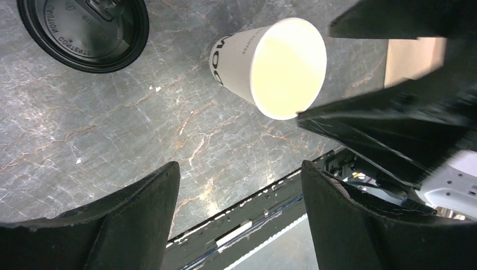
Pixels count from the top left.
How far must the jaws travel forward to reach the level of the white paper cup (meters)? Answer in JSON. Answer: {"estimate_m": 0.13}
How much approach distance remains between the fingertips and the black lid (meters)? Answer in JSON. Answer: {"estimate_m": 0.13}
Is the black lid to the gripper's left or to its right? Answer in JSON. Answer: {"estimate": "left"}
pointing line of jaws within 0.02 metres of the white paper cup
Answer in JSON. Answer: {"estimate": false}
